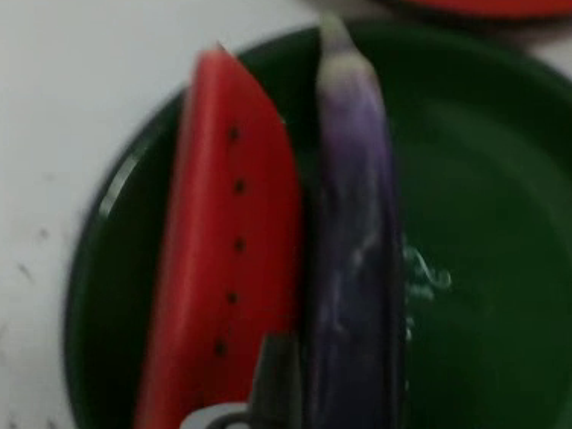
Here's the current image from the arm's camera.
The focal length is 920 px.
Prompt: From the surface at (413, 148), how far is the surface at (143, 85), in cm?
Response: around 11.3 centimetres

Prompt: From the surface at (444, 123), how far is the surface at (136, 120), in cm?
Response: around 12.4 centimetres

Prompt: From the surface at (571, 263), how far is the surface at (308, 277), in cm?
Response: around 9.7 centimetres

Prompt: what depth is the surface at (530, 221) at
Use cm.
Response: around 33.9 centimetres

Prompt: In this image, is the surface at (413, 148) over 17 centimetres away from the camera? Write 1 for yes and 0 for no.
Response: 1

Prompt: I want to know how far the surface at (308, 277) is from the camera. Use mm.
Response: around 335 millimetres

